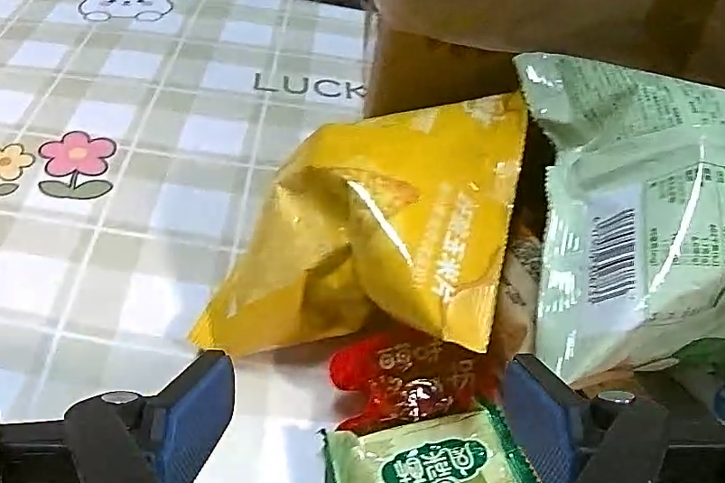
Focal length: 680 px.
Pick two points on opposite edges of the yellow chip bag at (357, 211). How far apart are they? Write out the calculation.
True size ≈ 7.9 cm
Edges: (356, 122), (359, 327)
Size in the image = √((359 − 356)² + (327 − 122)²) = 205 px
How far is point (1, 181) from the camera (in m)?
0.310
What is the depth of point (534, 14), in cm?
27.7
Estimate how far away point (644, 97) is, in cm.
23.8
